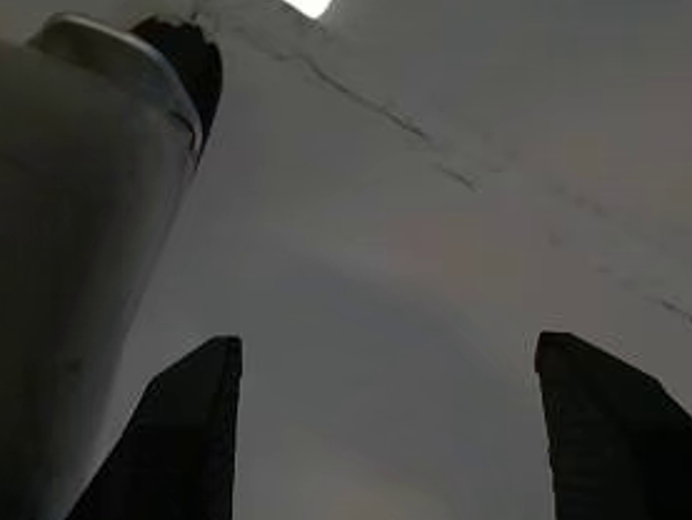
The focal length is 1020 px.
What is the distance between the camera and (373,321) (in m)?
0.641

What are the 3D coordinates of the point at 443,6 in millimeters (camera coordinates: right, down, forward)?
(56, -149, 599)

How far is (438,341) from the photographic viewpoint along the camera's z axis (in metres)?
0.650

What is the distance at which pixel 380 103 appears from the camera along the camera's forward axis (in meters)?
0.609

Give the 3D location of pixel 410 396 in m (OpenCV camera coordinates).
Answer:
(0.040, 0.087, 0.656)

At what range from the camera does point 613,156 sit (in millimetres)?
635

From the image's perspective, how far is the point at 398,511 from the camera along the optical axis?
677mm

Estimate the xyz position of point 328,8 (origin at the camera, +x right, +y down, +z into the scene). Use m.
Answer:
(-0.011, -0.147, 0.592)

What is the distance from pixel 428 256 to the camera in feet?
2.085

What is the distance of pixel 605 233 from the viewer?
647 mm

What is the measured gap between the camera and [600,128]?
630 millimetres

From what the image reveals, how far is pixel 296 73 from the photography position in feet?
1.966

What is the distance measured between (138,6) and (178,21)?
0.080ft
